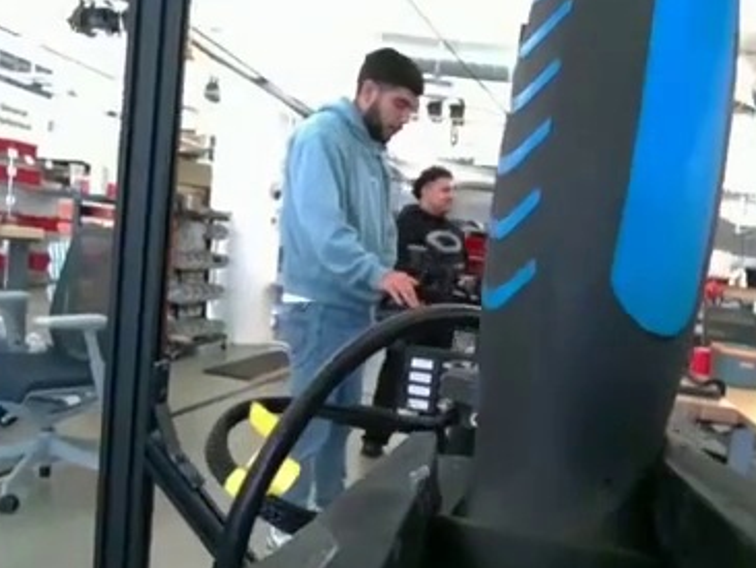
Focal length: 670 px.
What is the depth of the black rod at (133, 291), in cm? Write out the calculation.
Actual span ≈ 4.1 cm
Opposite edges: (114, 290), (163, 293)
Span in pixels = sqrt((163 - 114)^2 + (293 - 290)^2) = 49 px
Distance = focal length * actual span / span in pixels = 670 * 4.1 / 49 = 56.1 cm
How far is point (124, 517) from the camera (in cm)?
56.1
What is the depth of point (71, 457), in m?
3.103
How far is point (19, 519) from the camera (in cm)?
258.5
